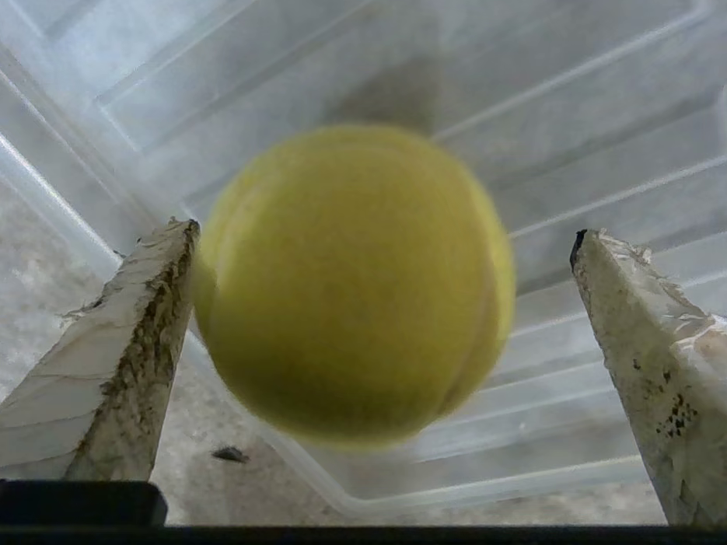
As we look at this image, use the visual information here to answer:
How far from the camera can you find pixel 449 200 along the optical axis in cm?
8.9

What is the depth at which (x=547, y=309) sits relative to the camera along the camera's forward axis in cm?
15.2

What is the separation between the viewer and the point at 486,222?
0.306 feet

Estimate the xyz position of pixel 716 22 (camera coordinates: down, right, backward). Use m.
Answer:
(-0.052, 0.073, -0.105)

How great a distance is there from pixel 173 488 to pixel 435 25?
242 mm

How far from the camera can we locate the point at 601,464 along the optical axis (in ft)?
0.618

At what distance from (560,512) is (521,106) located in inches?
6.80

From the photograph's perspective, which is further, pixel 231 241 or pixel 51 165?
pixel 51 165

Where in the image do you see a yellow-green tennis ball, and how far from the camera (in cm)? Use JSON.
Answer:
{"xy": [352, 287], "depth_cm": 9.0}

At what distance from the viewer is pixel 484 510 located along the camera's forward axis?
8.56 inches

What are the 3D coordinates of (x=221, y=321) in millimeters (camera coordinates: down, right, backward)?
(9, -28, -96)

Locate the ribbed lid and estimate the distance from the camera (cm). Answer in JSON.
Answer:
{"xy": [625, 108], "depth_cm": 11.7}

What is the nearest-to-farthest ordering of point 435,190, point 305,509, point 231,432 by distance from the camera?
point 435,190, point 231,432, point 305,509

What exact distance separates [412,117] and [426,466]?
141 mm

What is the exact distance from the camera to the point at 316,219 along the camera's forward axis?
0.294 feet

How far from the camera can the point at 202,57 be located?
4.90 inches

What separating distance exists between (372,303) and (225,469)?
0.181 m

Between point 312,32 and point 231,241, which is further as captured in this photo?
point 312,32

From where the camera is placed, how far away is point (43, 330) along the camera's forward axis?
0.195 meters
